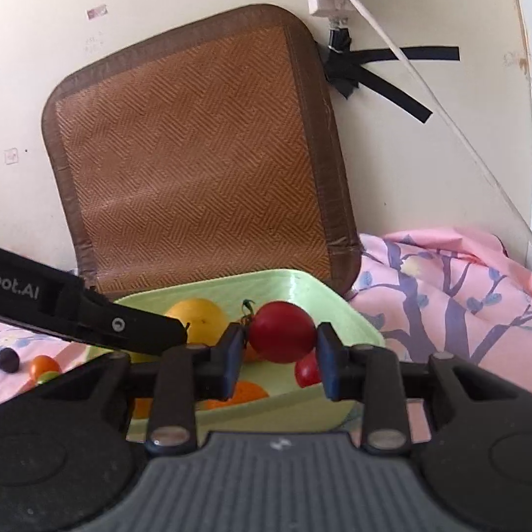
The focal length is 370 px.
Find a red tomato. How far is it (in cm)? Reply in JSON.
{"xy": [282, 331], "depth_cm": 12.9}
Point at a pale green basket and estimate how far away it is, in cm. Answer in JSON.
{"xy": [293, 409], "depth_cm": 16.5}
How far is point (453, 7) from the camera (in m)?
0.341
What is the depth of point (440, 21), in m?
0.350
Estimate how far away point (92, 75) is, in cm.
40.2
